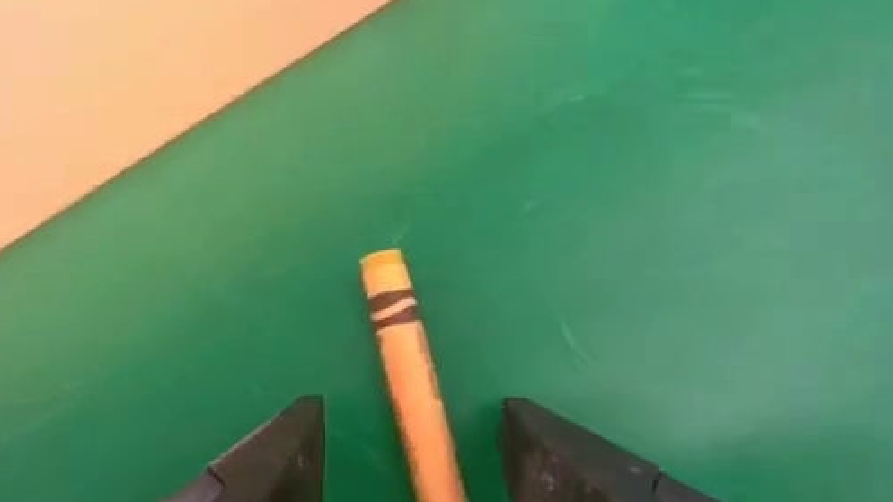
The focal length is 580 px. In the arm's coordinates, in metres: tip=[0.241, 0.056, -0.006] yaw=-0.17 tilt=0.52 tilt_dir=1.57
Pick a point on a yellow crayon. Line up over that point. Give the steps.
Yellow crayon: at (421, 423)
Going straight down, the gripper lands at: (416, 421)
Error right in the picture ≈ 0.001 m
Error up in the picture ≈ 0.000 m
Picture right, in the arm's axes = (cos(yaw), sin(yaw)) = (cos(-0.17), sin(-0.17)) = (0.986, -0.169)
Picture up, in the arm's axes = (-sin(yaw), cos(yaw)) = (0.169, 0.986)
Move = error right × picture right + error up × picture up = 0.001 × (0.986, -0.169) + 0.000 × (0.169, 0.986) = (0.001, 0.000) m
Goal = tip + move = (0.241, 0.056) + (0.001, 0.000) = (0.242, 0.056) m
Distance to move = √(0.001² + 0.000²) = 0.001 m
Lined up before the move (within 0.02 m)? 0.001 < 0.02, so yes
